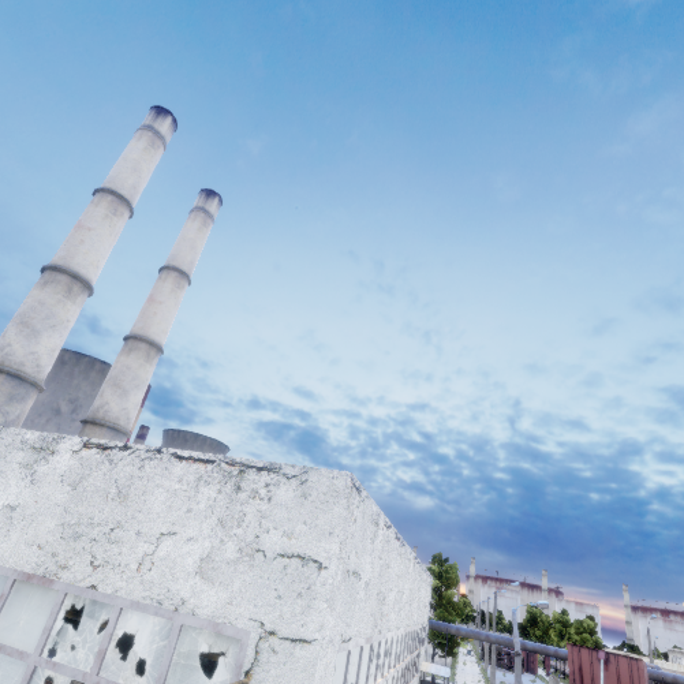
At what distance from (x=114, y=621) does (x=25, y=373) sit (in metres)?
18.2

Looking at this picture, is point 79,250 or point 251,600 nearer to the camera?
point 251,600

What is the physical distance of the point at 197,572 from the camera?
24.9 feet

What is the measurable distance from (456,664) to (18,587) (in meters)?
60.4

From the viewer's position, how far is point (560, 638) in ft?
220

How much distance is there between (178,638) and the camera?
7146 millimetres

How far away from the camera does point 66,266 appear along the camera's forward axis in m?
24.0

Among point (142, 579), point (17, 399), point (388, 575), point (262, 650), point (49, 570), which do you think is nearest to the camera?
point (262, 650)

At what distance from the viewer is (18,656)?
297 inches

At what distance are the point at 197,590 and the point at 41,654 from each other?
314 centimetres

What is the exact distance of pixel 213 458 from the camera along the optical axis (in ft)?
28.7

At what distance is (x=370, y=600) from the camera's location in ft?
32.7

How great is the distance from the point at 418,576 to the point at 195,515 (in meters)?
15.8

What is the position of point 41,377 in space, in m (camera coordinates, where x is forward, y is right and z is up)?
(22.08, -15.30, -1.91)

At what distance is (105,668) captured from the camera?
11.9m

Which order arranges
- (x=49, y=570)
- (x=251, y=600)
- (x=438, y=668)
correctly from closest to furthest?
(x=251, y=600) < (x=49, y=570) < (x=438, y=668)

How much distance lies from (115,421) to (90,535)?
67.4 feet

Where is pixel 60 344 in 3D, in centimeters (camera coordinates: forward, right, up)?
(2327, -1503, -25)

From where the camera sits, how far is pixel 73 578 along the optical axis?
8.06 meters

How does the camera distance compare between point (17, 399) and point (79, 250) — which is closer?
point (17, 399)

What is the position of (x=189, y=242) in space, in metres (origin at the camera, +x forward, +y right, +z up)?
(34.19, -11.84, 7.53)

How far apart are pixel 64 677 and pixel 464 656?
80468mm
